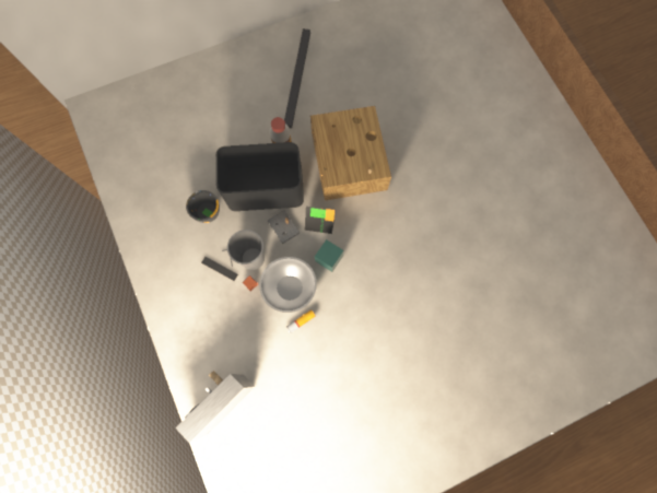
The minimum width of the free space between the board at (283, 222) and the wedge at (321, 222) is 1.3cm.
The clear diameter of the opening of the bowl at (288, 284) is 11.2cm.
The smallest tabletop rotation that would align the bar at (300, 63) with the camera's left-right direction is 81°.
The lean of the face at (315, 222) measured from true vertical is 36°.
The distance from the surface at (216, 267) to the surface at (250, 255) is 7.8cm.
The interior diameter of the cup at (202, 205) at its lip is 6.2cm.
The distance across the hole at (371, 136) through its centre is 2.5cm.
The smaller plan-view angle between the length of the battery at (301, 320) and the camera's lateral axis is 34°.
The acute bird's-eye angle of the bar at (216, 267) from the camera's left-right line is 29°.
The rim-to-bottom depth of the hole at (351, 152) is 1.6cm.
